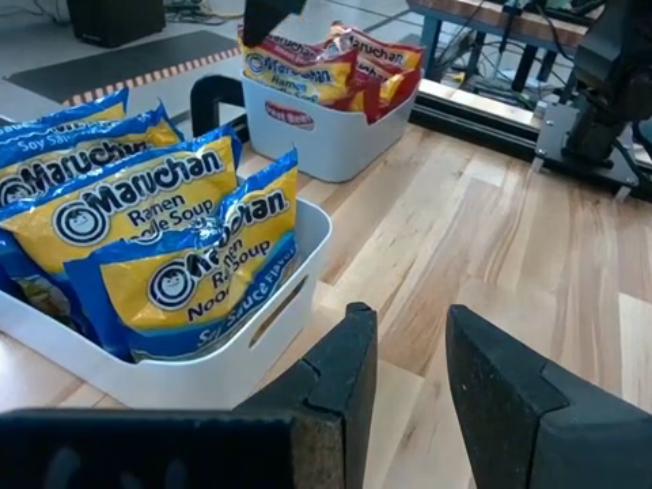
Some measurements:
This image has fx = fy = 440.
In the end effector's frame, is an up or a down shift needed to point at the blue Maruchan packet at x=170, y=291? down
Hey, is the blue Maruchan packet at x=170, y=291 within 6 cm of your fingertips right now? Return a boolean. false
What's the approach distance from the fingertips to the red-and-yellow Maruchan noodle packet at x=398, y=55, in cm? approximately 43.8 cm
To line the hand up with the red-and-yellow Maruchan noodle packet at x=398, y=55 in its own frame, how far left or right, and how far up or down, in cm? 1.3 cm right and 9.1 cm up
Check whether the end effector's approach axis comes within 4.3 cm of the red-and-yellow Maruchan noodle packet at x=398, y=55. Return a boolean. false
